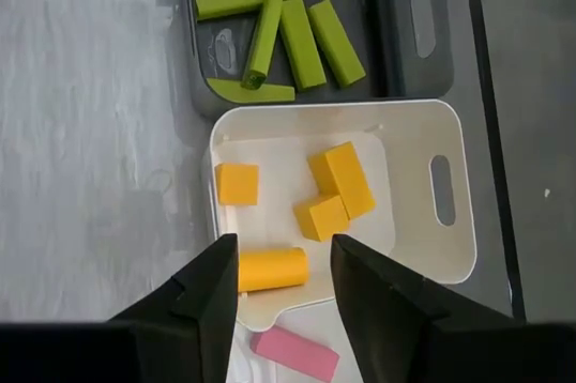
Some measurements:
The arm brings its fingertips to the pink bar at (293, 354) by translating the gripper 2.7 cm right, 17.0 cm down and 12.7 cm forward.
In the pointing direction, the distance still to close between the jaws and the yellow cylinder at (272, 269) is 13.6 cm.
In the photo, the white bin at (441, 250) is found to the right of the gripper.
The approach-axis offset between the TCP and the white bin at (441, 250) is 15.6 cm.
